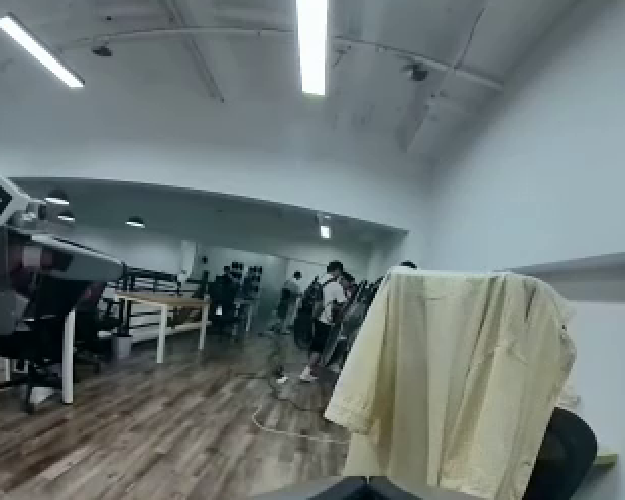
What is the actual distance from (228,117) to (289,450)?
12.950 feet

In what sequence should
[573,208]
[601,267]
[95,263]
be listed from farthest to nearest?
[573,208] > [601,267] > [95,263]

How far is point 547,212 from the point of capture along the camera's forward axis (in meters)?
1.318

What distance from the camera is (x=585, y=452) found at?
0.257 metres

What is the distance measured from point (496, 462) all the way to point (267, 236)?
17.612ft

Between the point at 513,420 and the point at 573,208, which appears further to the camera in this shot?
the point at 573,208

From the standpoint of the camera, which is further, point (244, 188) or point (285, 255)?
point (285, 255)

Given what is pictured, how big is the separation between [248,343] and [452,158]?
4864mm

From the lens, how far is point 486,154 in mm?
2223

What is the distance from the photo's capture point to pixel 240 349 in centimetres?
524.5

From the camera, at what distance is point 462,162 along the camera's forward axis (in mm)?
2770

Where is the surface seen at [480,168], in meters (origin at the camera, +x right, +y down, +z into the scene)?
(1.339, -0.732, 2.302)

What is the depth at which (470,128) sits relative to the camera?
2703 mm

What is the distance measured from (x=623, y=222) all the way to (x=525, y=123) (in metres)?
1.163

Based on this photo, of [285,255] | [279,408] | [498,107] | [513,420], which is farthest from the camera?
[285,255]

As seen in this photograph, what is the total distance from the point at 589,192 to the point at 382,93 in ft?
8.500

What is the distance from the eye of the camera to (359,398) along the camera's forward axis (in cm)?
47.3

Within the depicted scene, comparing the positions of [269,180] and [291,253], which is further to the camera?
[291,253]

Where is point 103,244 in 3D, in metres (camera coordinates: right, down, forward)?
(-4.103, -0.267, 5.741)

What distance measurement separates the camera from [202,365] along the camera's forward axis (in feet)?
12.416

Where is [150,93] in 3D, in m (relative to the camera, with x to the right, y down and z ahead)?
(-2.258, -2.213, 4.092)

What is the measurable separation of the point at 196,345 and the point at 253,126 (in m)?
3.451

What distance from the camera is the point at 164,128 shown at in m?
4.075
